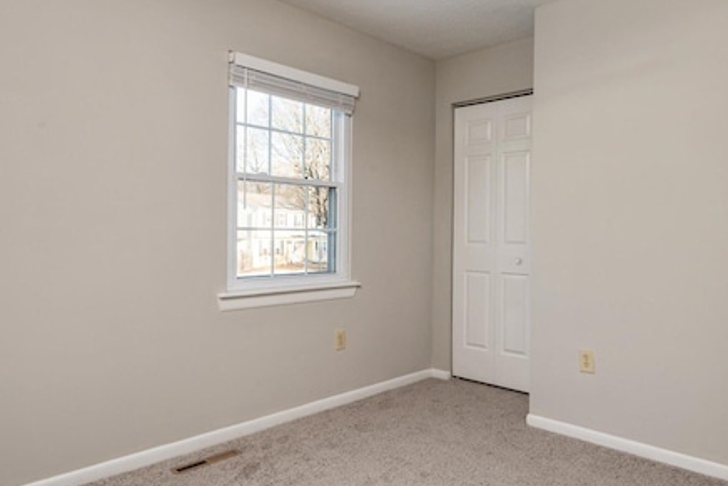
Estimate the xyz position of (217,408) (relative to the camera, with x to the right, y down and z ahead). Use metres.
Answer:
(-0.77, 0.88, 2.94)

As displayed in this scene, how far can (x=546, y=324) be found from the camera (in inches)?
119

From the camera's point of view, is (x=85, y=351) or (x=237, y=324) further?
(x=237, y=324)

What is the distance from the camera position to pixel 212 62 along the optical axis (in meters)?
2.88

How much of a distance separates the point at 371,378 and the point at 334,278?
0.77 metres

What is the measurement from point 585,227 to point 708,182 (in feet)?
2.11

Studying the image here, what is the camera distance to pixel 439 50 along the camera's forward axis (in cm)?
392

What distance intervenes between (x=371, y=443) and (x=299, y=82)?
2080 millimetres

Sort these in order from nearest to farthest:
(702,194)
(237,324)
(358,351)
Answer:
(702,194) → (237,324) → (358,351)

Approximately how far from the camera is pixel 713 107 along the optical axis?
2356 millimetres

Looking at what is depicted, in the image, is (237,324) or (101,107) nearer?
(101,107)

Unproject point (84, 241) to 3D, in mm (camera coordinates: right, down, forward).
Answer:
(-1219, -8, 2479)

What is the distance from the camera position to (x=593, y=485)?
231cm

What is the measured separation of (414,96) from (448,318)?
5.63ft

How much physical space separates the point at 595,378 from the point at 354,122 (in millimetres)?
2163

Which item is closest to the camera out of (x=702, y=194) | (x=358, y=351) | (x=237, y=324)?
(x=702, y=194)

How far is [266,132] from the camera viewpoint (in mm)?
3194

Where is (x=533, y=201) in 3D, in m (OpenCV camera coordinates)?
(1.00, -0.25, 3.06)

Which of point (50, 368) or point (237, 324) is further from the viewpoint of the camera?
point (237, 324)

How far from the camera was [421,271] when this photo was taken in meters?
4.09

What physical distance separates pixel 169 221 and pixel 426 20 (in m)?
1.96

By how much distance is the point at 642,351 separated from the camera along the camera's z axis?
261 cm

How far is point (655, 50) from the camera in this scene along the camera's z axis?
2553 mm
